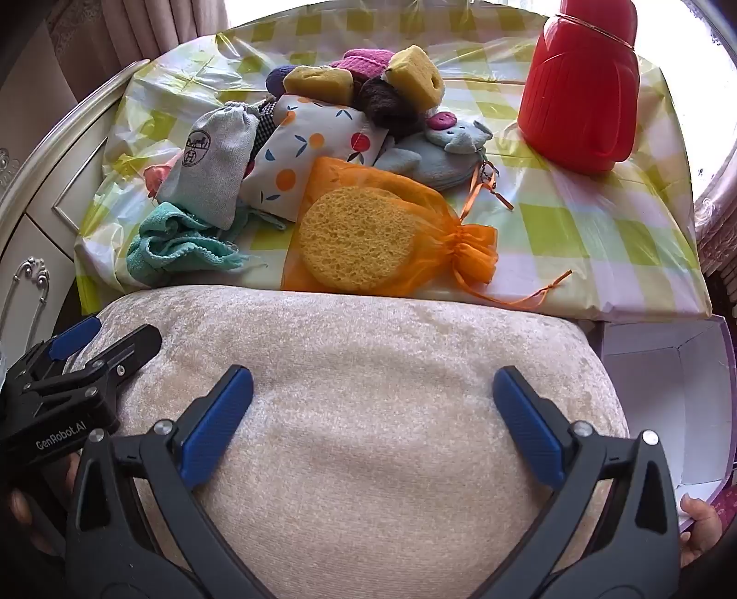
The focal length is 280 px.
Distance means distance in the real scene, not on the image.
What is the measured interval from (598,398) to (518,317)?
6.2 centimetres

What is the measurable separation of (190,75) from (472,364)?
62.9 centimetres

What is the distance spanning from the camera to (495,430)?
0.087 meters

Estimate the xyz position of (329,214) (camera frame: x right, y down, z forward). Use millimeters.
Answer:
(-29, -48, 184)

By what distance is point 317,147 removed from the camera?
0.194 m

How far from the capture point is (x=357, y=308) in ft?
0.424

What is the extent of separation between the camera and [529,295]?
0.171 m

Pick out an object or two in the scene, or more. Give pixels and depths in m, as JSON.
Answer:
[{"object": "beige cushion", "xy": [359, 415], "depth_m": 0.093}, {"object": "checkered worktop", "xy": [599, 231], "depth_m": 0.191}]

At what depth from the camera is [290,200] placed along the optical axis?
205 mm

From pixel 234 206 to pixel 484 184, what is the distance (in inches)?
8.05

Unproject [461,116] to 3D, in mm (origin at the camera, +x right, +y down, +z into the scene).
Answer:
(111, -212, 296)

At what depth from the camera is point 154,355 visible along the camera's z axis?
108 mm

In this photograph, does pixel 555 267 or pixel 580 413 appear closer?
pixel 580 413

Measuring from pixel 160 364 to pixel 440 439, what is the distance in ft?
0.424

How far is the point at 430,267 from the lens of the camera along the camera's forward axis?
0.545 ft

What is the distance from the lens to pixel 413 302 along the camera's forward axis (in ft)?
0.455

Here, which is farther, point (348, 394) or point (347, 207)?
point (347, 207)
